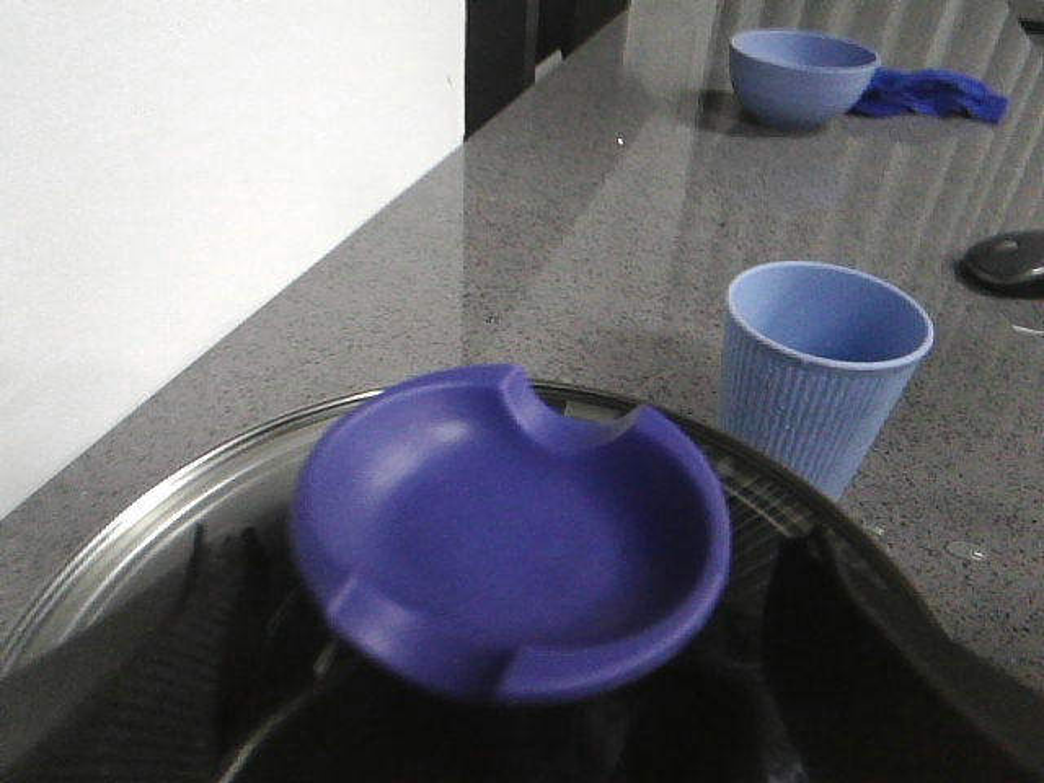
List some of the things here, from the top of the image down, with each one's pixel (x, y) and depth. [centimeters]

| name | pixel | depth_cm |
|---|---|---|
| light blue cup | [783, 77] | 78.1 |
| blue cloth | [935, 92] | 90.2 |
| light blue cup | [853, 434] | 34.0 |

